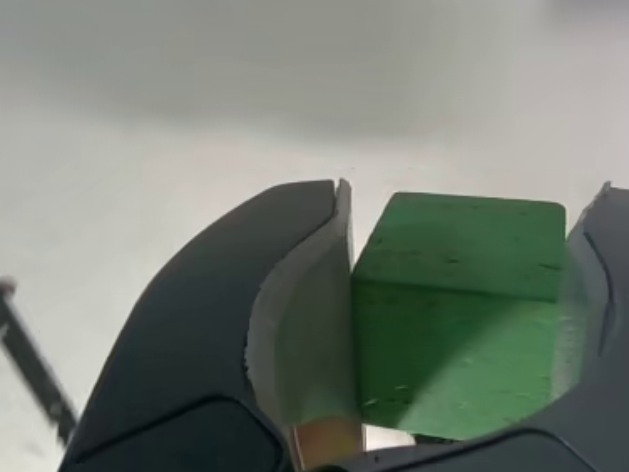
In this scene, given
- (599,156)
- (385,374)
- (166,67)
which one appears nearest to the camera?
(385,374)

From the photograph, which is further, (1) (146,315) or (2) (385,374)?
(2) (385,374)

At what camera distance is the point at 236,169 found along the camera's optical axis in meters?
0.239

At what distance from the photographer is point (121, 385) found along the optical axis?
0.077m

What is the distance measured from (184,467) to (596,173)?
176mm

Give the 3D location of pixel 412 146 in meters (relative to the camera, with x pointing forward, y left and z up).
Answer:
(0.216, -0.033, 0.030)

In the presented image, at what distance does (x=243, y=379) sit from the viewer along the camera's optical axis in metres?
0.075

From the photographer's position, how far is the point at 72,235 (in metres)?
0.276

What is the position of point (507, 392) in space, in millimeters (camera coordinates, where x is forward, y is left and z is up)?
(110, -33, -27)

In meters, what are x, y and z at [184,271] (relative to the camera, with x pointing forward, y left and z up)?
(0.093, 0.018, -0.005)

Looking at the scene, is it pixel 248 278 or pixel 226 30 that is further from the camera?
pixel 226 30

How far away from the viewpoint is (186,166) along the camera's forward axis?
24.5cm

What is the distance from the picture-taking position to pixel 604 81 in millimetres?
189

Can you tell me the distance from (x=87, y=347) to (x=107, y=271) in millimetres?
48

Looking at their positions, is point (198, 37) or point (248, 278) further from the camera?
point (198, 37)

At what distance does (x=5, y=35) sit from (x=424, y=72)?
0.150 meters

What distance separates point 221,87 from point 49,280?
0.129m

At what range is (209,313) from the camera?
0.085 meters

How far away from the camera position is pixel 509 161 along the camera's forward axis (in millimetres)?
209

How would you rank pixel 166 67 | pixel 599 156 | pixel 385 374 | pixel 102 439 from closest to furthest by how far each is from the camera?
pixel 102 439 → pixel 385 374 → pixel 599 156 → pixel 166 67

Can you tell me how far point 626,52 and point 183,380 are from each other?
0.166 m

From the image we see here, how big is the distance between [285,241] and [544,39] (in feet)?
0.430

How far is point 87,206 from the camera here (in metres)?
0.267
